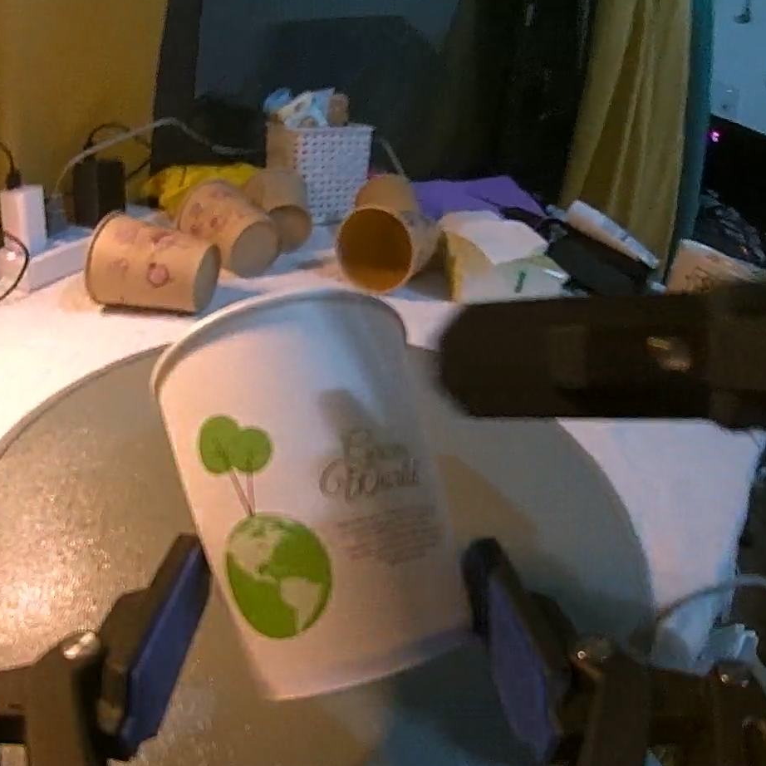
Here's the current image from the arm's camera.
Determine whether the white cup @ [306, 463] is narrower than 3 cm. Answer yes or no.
no

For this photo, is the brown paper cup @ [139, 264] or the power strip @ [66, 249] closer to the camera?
the brown paper cup

